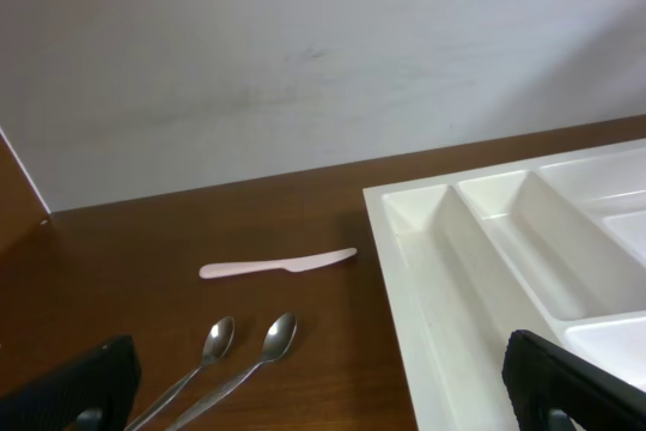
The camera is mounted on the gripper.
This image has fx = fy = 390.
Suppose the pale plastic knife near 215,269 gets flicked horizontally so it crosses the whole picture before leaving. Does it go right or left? right
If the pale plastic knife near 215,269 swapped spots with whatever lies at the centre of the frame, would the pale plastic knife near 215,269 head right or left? right
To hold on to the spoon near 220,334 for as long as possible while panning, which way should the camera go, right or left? left
